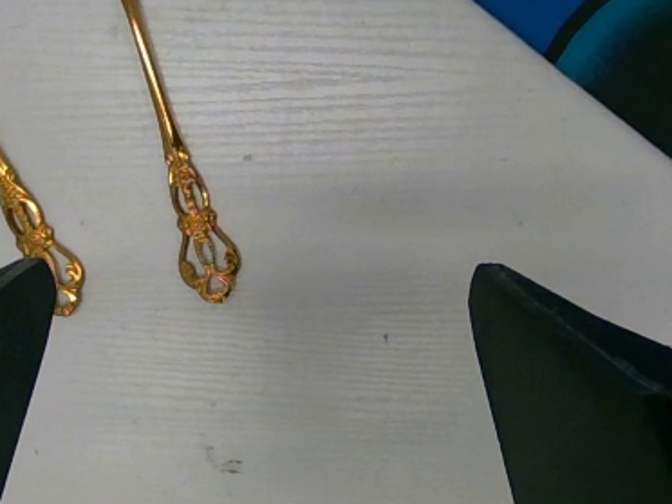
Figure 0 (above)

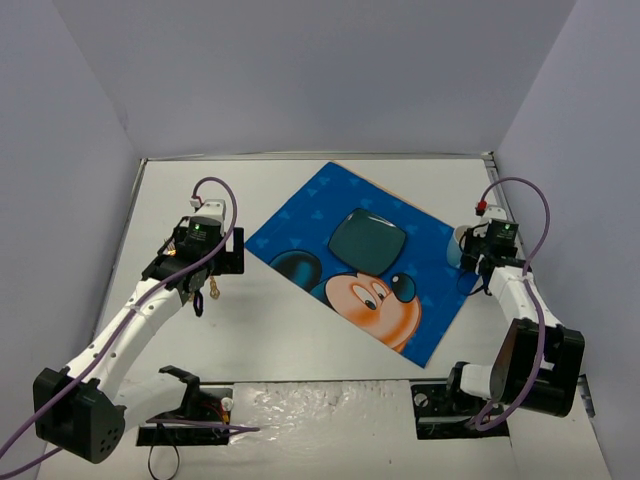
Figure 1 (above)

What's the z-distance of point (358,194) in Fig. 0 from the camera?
287 mm

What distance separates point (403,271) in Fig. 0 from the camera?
291 mm

